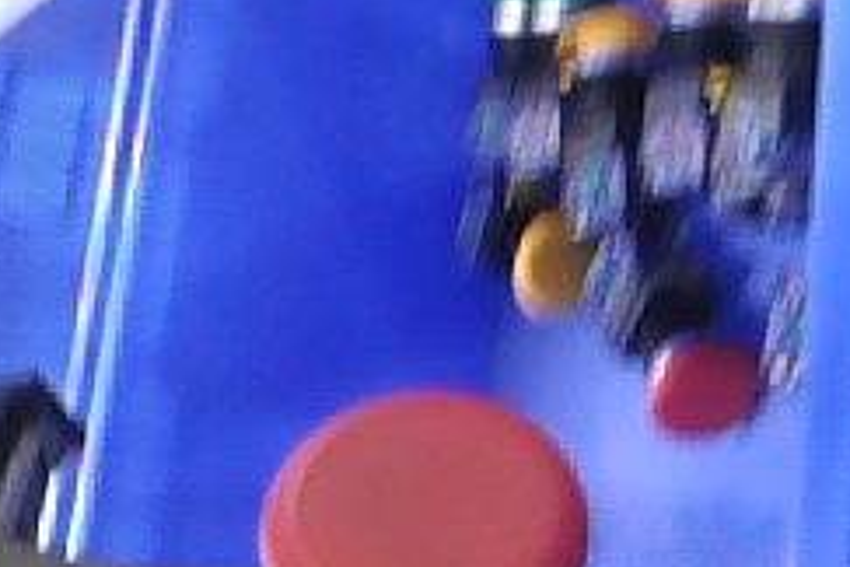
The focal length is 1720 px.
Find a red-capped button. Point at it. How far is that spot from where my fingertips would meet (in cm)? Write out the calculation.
Where the fingertips would meet: at (536, 566), depth ≈ 11.7 cm
Red-capped button: at (428, 516), depth ≈ 20.0 cm
Forward = object depth − fingertip depth = 20.0 − 11.7 = 8.3 cm
Right of the fingertips ≈ -1.0 cm
Down from the fingertips ≈ 1.7 cm
Total distance = √(forward² + right² + down²) = √(8.3² + (-1.0)² + 1.7²) = 8.5 cm
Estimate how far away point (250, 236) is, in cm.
66.8
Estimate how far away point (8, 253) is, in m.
1.052
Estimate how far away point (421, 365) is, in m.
0.691
